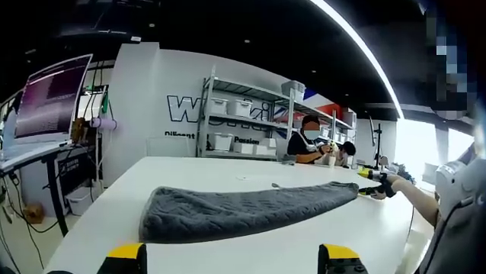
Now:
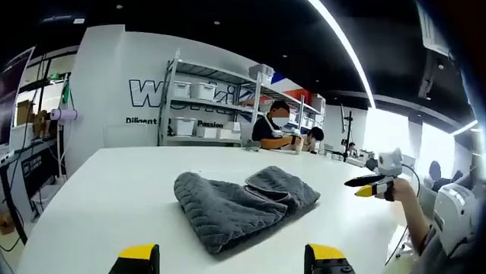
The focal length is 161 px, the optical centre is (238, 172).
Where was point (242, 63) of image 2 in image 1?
[275, 80]
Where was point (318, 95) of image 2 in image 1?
[348, 110]
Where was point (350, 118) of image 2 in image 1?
[379, 131]
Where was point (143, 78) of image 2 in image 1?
[181, 94]
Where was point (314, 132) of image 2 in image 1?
[346, 147]
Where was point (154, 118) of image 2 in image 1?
[192, 133]
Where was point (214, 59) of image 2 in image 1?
[248, 77]
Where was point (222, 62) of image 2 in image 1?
[255, 80]
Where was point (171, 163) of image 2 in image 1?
[216, 171]
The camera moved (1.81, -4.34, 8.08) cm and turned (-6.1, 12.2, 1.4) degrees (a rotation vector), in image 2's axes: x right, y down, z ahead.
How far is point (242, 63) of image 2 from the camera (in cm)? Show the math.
Same point in image 1: (275, 80)
Lens distortion: too large to triangulate
Depth ≈ 296.7 cm
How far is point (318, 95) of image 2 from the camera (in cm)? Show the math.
Same point in image 1: (348, 110)
Lens distortion: too large to triangulate
Depth ≈ 432.7 cm
